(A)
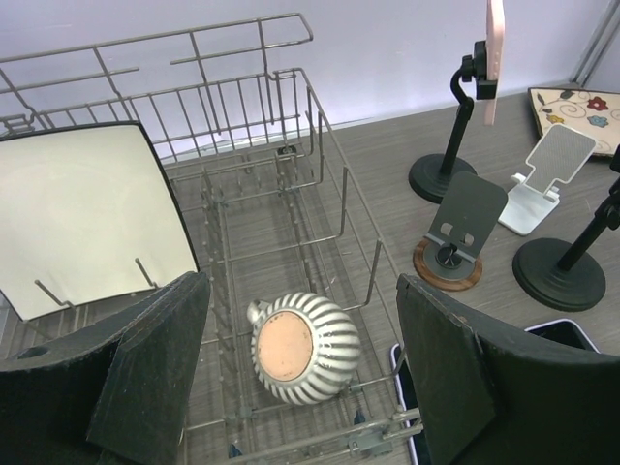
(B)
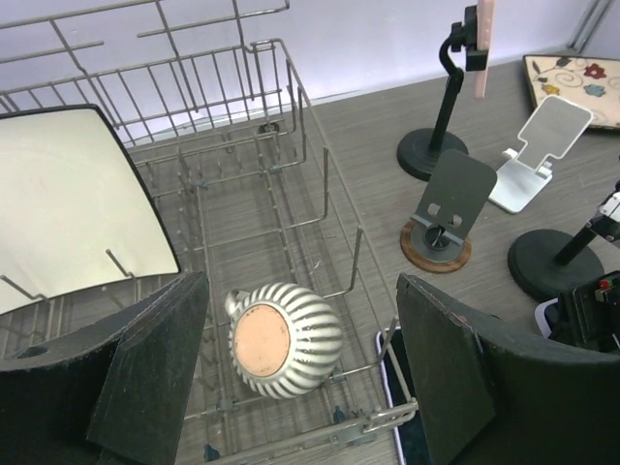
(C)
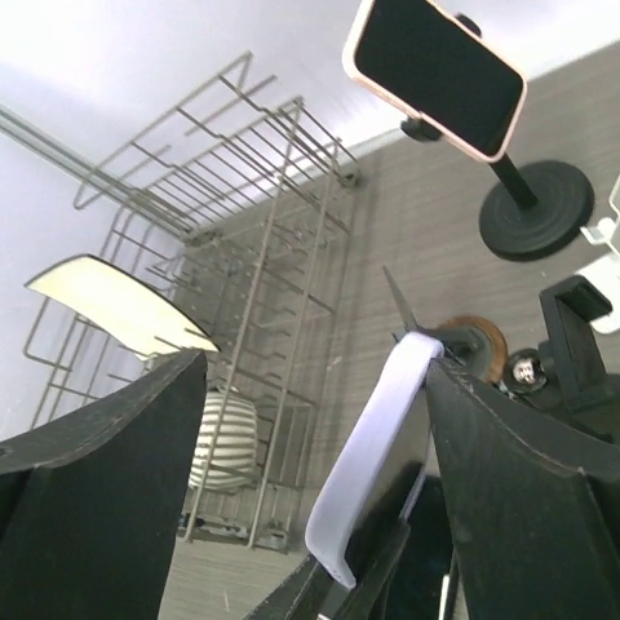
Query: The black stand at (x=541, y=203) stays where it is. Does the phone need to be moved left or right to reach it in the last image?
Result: right
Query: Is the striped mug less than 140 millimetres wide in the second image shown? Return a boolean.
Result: true
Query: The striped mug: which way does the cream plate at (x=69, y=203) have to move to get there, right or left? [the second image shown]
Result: right
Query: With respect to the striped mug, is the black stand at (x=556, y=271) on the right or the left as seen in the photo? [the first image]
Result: right
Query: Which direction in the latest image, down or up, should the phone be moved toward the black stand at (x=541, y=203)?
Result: down
